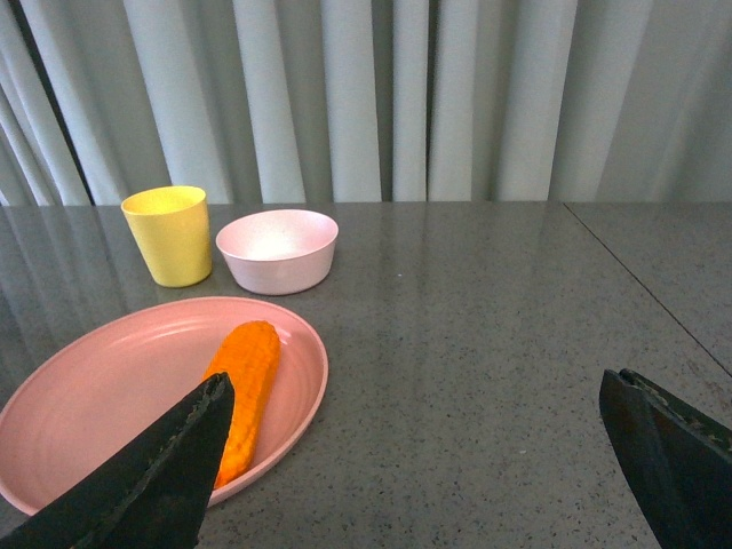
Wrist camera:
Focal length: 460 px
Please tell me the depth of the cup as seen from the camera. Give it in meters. 0.404
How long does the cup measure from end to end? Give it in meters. 0.102
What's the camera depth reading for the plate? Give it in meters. 0.315
